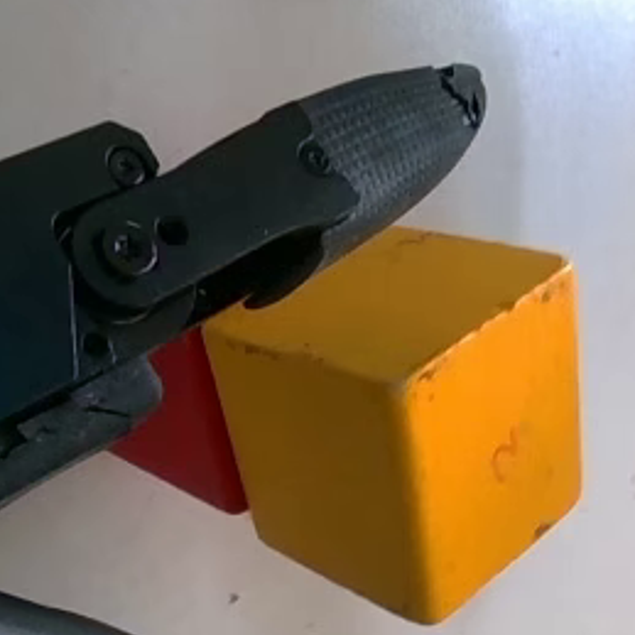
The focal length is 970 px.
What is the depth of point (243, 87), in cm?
22.2
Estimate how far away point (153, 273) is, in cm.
9.1
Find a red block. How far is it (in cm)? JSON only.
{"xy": [182, 447], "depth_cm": 18.8}
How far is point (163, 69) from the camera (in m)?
0.207
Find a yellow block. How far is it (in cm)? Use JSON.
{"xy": [398, 400], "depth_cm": 14.0}
